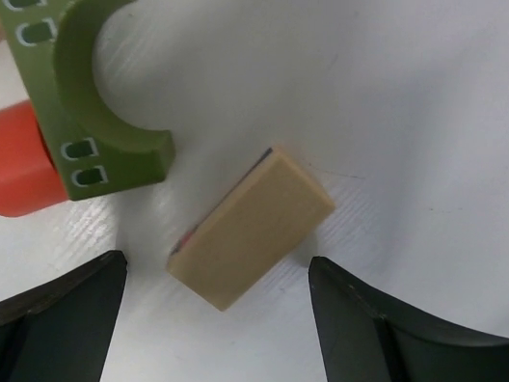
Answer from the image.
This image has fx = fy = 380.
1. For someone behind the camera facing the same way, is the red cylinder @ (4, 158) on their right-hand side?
No.
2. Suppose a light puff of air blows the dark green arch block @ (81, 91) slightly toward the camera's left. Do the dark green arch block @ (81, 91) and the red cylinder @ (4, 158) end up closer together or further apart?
Closer together.
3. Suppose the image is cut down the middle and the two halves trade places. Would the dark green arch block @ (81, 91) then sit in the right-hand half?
Yes.
